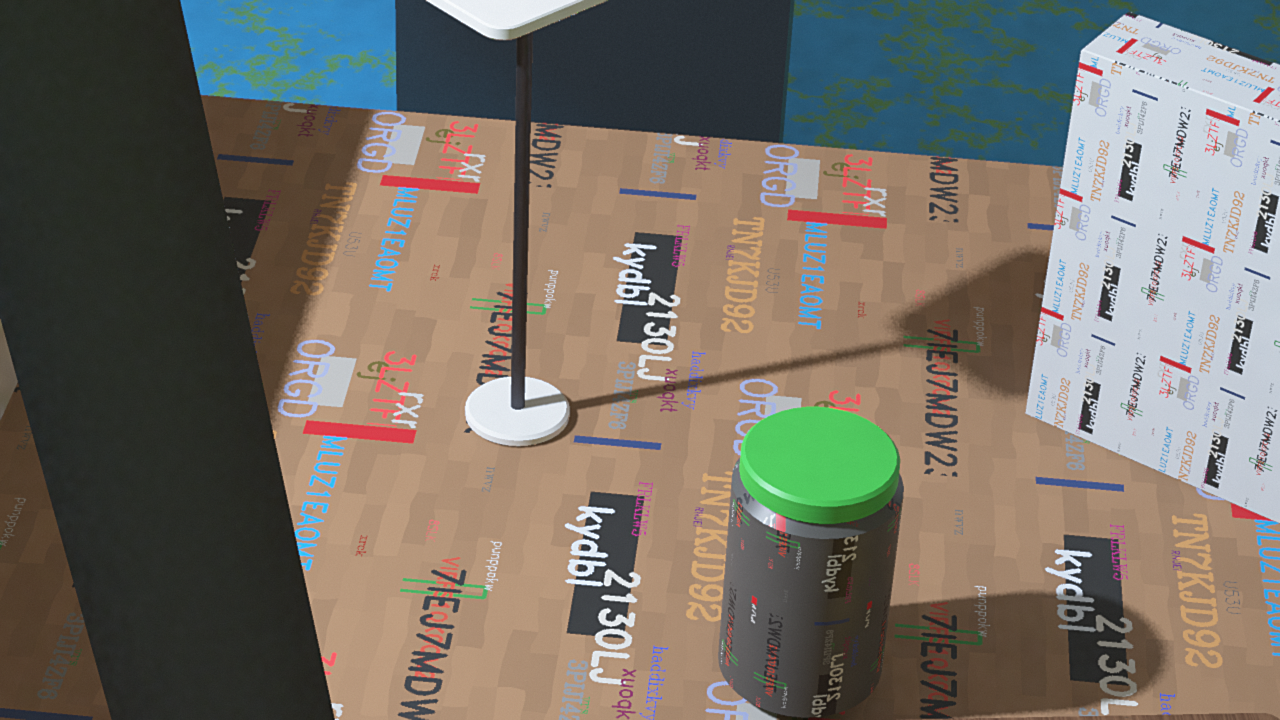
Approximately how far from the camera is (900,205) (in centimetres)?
189.6

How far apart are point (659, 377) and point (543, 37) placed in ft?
3.218

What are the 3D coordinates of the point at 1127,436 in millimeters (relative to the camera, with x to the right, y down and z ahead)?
(290, 45, 1674)

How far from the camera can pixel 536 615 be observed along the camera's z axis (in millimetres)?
1547

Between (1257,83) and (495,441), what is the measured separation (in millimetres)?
484

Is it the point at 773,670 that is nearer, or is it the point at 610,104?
the point at 773,670

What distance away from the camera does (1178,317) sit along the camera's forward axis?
1611mm

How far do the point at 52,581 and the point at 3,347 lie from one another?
176mm

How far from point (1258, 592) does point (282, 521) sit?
788mm

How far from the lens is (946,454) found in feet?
5.507

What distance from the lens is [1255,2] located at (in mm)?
3538

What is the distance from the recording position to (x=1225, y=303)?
1.587m

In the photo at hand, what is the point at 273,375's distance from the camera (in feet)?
5.624

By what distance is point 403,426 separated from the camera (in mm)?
1679

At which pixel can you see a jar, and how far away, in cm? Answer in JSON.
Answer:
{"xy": [810, 561], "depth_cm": 141.7}

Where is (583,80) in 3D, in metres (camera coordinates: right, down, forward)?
(-0.054, -0.265, 2.675)

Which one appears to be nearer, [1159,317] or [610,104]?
[1159,317]

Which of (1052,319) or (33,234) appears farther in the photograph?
(1052,319)
